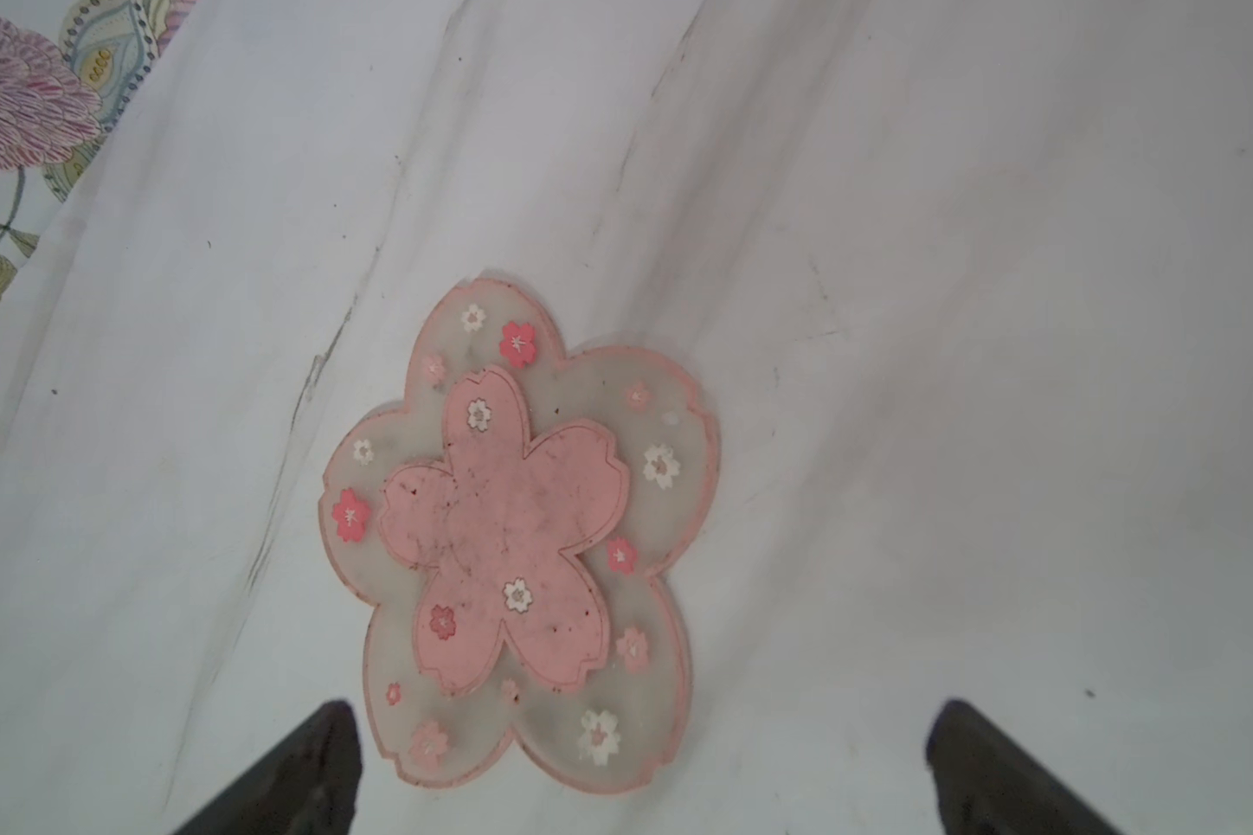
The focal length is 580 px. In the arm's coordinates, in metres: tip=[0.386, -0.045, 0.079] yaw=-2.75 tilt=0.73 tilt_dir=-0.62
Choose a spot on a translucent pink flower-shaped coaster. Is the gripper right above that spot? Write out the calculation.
Translucent pink flower-shaped coaster: pixel (518, 494)
Going straight down, the gripper lands at: (739, 637)
Error right in the image ≈ -0.071 m
Error up in the image ≈ 0.036 m
Image right, in the arm's axes = (cos(yaw), sin(yaw)) = (cos(-2.75), sin(-2.75)) = (-0.924, -0.382)
Image up, in the arm's axes = (-sin(yaw), cos(yaw)) = (0.382, -0.924)
Move = error right × image right + error up × image up = -0.071 × (-0.924, -0.382) + 0.036 × (0.382, -0.924) = (0.079, -0.006) m
Target = tip + move = (0.386, -0.045) + (0.079, -0.006) = (0.465, -0.051) m
Length of the move = √(0.079² + (-0.006)²) = 0.079 m
Lined up (within 0.02 m)? 0.079 ≥ 0.02, so no
